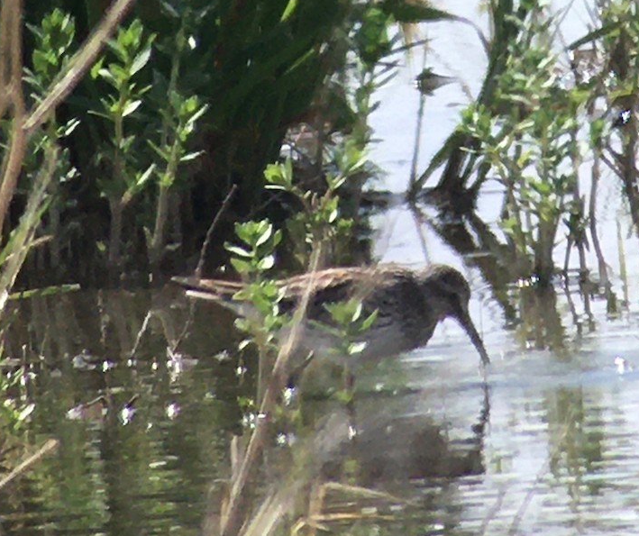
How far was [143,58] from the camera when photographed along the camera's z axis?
12230 millimetres

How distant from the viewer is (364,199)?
659 inches

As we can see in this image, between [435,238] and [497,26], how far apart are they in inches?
32.8

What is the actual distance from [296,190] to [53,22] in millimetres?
1218

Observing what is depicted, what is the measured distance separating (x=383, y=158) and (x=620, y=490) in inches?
339

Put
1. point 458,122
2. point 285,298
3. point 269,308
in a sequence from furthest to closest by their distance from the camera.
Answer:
point 458,122 → point 285,298 → point 269,308

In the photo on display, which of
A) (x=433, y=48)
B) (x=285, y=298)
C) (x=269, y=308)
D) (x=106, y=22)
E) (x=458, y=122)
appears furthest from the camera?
(x=433, y=48)

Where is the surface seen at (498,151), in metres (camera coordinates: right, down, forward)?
(0.54, -0.35, 13.58)

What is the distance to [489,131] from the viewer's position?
44.5 feet

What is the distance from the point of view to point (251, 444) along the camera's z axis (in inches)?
235

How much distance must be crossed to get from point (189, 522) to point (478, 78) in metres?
9.45

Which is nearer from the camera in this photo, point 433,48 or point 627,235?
point 627,235

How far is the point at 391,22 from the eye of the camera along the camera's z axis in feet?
48.3

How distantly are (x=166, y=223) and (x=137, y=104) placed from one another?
1625 mm

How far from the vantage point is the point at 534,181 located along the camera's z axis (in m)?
13.4

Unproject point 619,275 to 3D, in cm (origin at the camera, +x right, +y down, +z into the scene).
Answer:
(92, 2, 1397)

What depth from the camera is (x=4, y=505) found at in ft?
32.4

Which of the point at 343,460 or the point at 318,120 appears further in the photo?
the point at 318,120

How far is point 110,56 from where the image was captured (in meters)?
13.9

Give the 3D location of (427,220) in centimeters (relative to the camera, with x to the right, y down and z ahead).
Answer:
(39, -17, 1640)

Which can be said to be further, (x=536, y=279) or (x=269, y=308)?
(x=536, y=279)

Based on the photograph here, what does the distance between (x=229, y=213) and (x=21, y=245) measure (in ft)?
29.5

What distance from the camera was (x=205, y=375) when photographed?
12.2 metres
